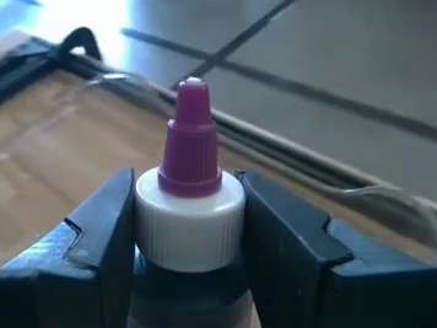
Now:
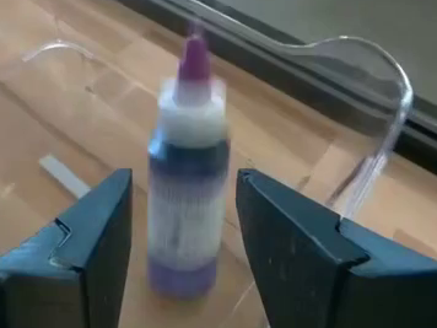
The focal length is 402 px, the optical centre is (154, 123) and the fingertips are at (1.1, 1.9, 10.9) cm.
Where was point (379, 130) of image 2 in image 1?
[428, 240]
